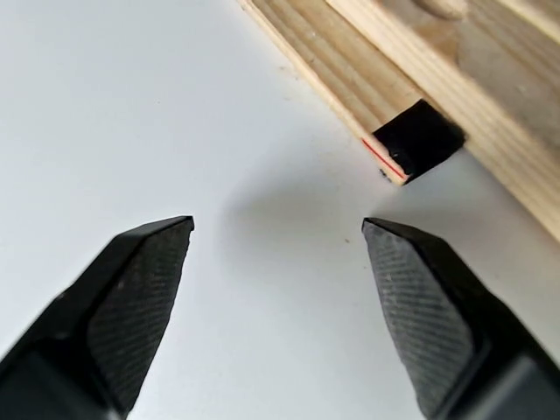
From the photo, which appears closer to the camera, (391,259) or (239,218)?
(391,259)

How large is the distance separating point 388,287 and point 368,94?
0.078m

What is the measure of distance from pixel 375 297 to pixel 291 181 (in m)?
0.055

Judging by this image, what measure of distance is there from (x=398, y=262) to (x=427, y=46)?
0.083 m

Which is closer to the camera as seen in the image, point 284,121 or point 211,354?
point 211,354

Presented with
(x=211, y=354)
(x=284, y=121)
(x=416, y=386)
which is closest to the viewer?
(x=416, y=386)

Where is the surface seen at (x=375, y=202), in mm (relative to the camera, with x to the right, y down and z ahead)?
(38, -6, 102)

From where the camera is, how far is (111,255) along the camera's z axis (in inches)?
2.44

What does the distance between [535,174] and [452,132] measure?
0.028 meters

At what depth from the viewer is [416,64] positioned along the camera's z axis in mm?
104

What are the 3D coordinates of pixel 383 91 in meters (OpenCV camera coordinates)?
(0.043, -0.052, 0.109)

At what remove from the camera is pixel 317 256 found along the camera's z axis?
0.099 m

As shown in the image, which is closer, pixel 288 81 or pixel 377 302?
pixel 377 302

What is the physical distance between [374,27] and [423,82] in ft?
0.113

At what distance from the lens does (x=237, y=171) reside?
0.116 metres

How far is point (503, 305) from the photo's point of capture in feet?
0.179

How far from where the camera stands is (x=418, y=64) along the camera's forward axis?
0.103m

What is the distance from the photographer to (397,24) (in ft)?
0.340

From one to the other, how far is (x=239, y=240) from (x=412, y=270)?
0.063 m

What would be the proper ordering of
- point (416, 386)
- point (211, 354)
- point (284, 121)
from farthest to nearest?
1. point (284, 121)
2. point (211, 354)
3. point (416, 386)

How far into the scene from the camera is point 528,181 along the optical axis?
0.279 ft

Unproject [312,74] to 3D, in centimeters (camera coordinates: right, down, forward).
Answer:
(1.5, -6.4, 11.8)

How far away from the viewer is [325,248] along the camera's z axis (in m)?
0.100
